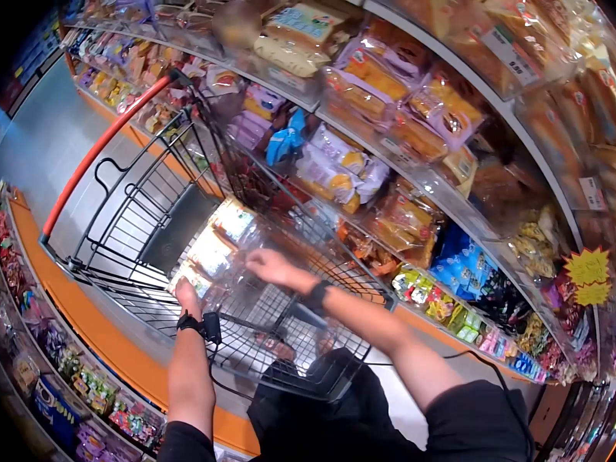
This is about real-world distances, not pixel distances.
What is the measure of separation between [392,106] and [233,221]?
58.0cm

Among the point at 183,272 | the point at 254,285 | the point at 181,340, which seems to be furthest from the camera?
the point at 254,285

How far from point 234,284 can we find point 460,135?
0.801 m

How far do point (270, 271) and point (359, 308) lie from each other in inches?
7.77

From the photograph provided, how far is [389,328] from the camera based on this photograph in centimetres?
32.8

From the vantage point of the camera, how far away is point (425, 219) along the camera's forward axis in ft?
1.906

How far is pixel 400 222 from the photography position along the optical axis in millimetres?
580

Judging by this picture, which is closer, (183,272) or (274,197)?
(183,272)

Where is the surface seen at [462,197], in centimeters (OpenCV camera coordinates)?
(35.2, -8.0, 45.6)

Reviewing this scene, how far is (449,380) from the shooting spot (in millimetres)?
205

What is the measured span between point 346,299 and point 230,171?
2.062ft

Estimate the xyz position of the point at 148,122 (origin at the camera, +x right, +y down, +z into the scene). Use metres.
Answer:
(-0.734, -0.491, 0.813)

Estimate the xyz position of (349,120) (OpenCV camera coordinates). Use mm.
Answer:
(78, -212, 414)

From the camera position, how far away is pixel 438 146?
32.5 centimetres

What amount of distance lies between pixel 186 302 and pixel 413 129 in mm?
565

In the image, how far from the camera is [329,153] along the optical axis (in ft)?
1.989

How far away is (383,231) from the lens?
611 millimetres

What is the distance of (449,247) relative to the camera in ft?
1.976

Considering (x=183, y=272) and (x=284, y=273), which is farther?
(x=183, y=272)

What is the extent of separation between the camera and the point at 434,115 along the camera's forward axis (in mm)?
314

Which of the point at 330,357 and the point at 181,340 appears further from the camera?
the point at 330,357

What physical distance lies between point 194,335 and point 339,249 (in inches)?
23.32

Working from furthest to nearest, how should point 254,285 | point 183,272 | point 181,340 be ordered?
point 254,285 → point 183,272 → point 181,340
